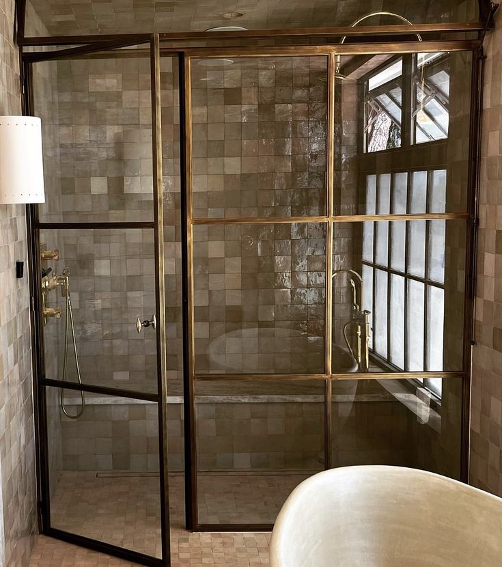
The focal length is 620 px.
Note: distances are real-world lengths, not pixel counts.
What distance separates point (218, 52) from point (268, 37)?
233 mm

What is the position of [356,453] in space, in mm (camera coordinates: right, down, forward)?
(506, 811, 2943)

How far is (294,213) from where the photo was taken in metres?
2.81

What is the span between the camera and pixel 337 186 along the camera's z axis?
9.14 feet

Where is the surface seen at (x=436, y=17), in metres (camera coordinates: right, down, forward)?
(0.85, -1.22, 2.82)

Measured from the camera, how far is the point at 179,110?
2.79m

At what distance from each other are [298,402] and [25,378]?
1.24 meters

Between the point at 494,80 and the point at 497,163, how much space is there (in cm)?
37

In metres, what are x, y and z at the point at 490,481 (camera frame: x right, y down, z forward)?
(1.06, 0.88, 2.74)

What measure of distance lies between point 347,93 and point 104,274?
1342 millimetres

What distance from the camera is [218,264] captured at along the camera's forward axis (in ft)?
9.34

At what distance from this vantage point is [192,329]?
9.45 ft

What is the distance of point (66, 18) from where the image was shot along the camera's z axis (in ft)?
9.31

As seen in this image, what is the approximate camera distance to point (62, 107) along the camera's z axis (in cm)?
265

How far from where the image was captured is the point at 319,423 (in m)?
2.93

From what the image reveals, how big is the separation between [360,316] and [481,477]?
36.3 inches

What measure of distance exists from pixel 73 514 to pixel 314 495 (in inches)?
56.1

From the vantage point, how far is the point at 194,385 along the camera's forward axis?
2.91 m
